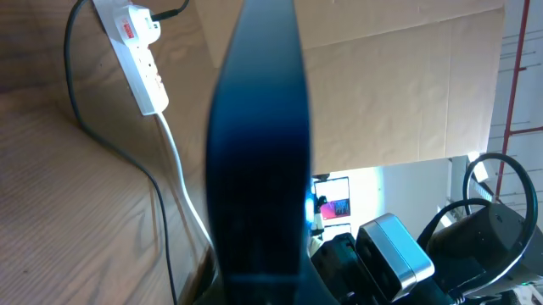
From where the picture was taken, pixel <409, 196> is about 3367 mm away.
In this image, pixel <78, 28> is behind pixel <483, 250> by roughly 132 mm.
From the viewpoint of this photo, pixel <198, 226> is 559 mm away.
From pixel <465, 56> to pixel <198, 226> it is 797 mm.
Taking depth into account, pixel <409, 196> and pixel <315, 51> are 3137 mm apart.
